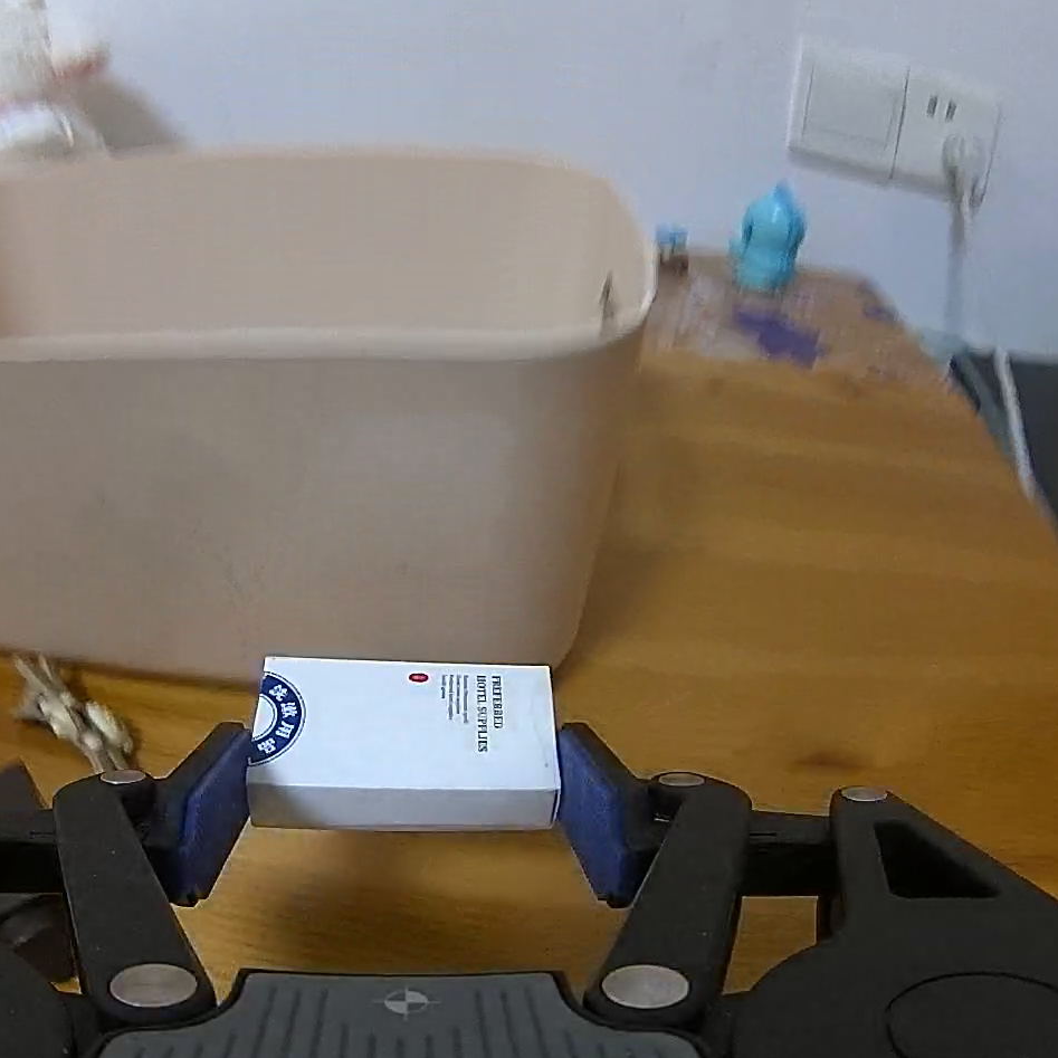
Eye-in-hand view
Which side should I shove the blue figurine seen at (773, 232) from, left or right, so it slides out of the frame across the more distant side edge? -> Right.
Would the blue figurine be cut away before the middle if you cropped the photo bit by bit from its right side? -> Yes.
